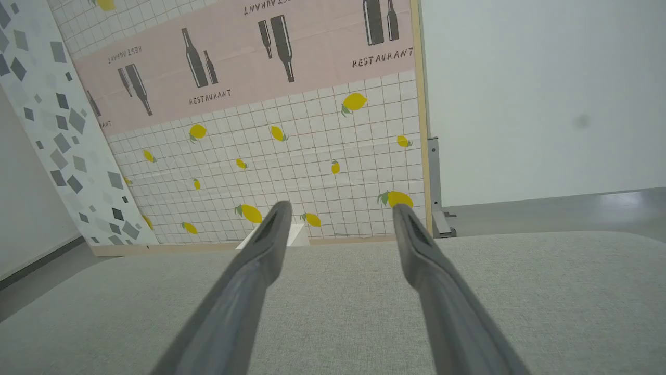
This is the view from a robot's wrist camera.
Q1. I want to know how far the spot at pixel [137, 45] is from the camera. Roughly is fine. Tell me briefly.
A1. Roughly 868 mm from the viewpoint.

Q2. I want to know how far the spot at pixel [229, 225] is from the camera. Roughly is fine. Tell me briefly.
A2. Roughly 1090 mm from the viewpoint.

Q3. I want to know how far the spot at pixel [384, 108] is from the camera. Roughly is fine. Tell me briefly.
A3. Roughly 774 mm from the viewpoint.

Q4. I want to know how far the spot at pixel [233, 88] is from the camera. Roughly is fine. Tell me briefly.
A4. Roughly 853 mm from the viewpoint.

